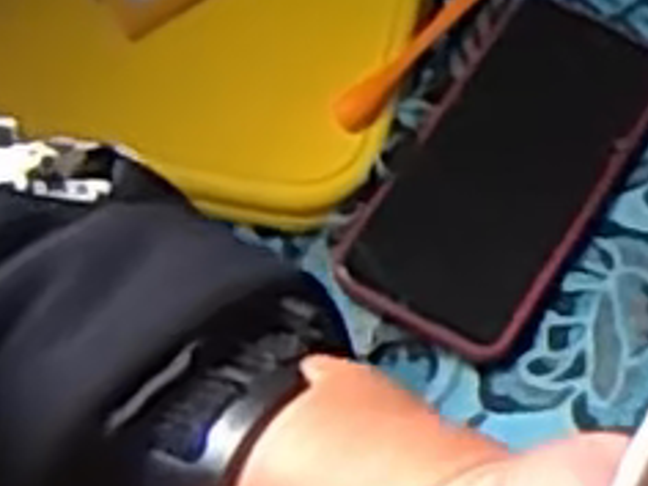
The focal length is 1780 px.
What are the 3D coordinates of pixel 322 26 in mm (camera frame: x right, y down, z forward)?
(-1, -91, 746)

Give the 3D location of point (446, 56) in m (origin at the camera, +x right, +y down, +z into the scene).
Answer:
(0.052, -0.079, 0.755)

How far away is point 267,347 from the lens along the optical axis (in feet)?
1.15

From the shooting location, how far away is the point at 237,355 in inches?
13.64

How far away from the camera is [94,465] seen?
0.34 meters

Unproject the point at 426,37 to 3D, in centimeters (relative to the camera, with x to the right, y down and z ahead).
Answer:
(4.3, -8.7, 75.4)

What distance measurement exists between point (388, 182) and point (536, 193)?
61mm

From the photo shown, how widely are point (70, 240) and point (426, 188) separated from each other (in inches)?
14.74

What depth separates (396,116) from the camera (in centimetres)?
73.2

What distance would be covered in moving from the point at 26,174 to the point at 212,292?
5.7 cm

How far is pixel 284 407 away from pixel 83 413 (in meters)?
0.04

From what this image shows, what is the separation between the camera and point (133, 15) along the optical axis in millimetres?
745

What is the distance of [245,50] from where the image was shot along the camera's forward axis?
743 millimetres

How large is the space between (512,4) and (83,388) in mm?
470

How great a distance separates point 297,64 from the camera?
0.74 m

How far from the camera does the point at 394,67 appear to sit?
2.442 ft

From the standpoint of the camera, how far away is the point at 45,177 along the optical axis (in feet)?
1.24
